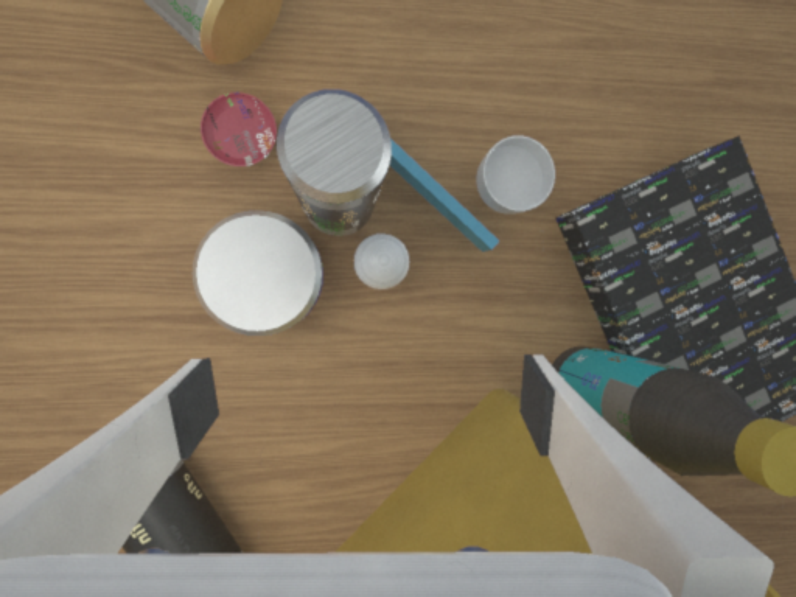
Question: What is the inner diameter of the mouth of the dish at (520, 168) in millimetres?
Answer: 53 mm

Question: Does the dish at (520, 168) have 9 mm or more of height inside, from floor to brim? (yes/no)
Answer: yes

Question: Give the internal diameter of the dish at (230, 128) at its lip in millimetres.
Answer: 50 mm

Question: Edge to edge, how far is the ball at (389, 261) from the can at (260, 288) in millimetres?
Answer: 23 mm

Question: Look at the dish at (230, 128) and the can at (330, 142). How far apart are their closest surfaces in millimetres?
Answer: 33 mm

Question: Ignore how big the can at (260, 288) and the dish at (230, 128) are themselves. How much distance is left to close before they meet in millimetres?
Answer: 36 mm

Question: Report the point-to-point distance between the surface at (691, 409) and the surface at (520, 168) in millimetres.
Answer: 207 mm

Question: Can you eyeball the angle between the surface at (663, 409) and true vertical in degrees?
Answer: 24°

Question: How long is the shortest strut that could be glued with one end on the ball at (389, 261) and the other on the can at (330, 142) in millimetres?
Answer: 9 mm

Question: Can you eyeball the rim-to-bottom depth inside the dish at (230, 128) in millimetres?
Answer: 6 mm

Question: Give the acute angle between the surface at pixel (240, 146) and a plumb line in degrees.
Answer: 90°

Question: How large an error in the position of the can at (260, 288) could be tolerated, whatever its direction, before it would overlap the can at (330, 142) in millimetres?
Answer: 8 mm

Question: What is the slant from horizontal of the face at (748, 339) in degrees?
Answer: 0°

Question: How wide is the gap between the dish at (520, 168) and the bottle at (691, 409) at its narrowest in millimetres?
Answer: 116 mm

